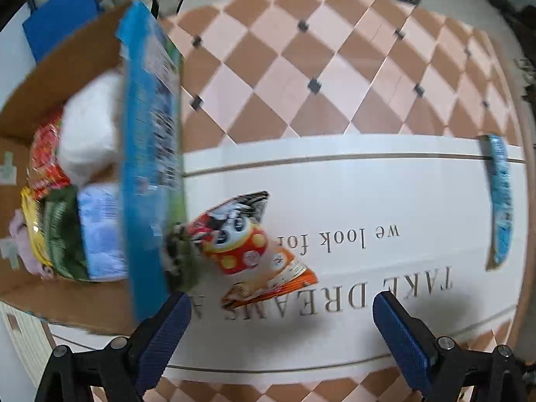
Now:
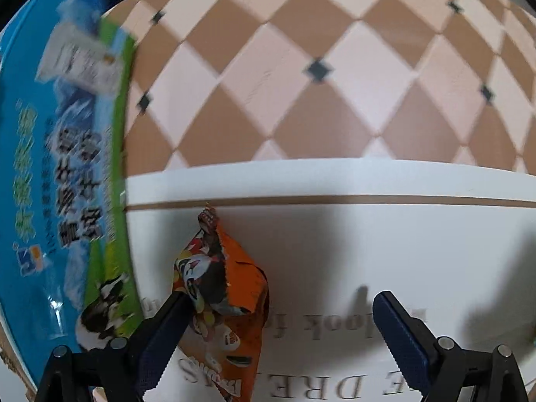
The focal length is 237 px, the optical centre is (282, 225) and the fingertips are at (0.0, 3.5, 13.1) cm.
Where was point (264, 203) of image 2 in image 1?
[288, 163]
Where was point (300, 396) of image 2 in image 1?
[322, 310]
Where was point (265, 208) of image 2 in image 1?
[288, 166]
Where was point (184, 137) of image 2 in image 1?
[233, 125]
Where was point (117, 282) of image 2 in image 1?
[181, 227]
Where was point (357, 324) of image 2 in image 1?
[354, 236]
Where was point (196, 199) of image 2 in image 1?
[243, 163]
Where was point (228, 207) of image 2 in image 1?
[264, 167]
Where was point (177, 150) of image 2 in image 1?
[226, 134]
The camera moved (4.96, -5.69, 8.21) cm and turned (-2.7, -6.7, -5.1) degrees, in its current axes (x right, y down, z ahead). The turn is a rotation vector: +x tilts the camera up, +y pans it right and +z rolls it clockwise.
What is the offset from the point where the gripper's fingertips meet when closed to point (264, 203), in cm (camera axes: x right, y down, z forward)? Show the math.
In image 1: (288, 163)
Lens distortion: small
With the camera's turn undone = (288, 163) rotated by (2.7, 6.7, 5.1) degrees = (322, 152)
Shift in x = 322 − 264 = 58 px
Pixels from centre = 322 − 282 = 40 px
Depth = (focal length × move right − pixels from centre × move ahead) / shift = (237 × 4.96 − 40 × 8.21) / 58 = (1175.52 − 328.4) / 58 = 847.12 / 58 = 14.6 cm
Right of the camera = (x − centre x) × depth / focal length = (264 − 282) × 14.6 / 237 = -1.1 cm
Down from the camera = (y − centre y) × depth / focal length = (203 − 225) × 14.6 / 237 = -1.4 cm
Offset = (right, down, depth) − fingertips = (-1.1, -1.4, 14.6) − (0.0, 3.5, 13.1) = (-1.1, -4.9, 1.5) cm
If I closed now, would that point be between the fingertips? no
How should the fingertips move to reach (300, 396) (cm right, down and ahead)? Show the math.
In image 1: (322, 310)
Lens distortion: too large to triangulate
Depth ≈ 16.3 cm
Right of the camera ≈ 1.5 cm
Down from the camera ≈ 14.4 cm
Offset = (right, down, depth) − fingertips = (1.5, 14.4, 16.3) − (0.0, 3.5, 13.1) = (1.5, 10.9, 3.2) cm
If I closed now, would that point be between the fingertips? no
